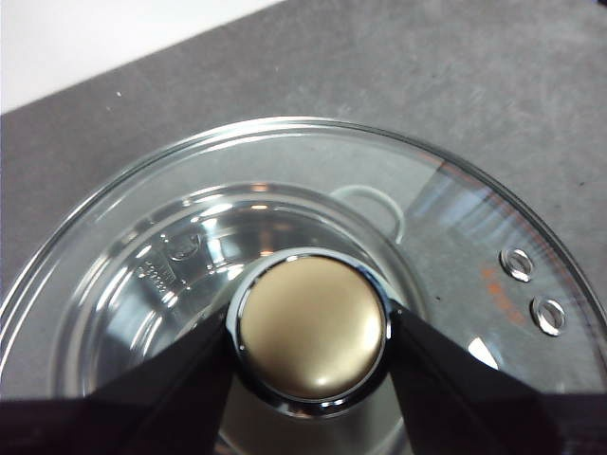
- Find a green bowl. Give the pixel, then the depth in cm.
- Green bowl not found.
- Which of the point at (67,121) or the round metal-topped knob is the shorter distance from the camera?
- The round metal-topped knob.
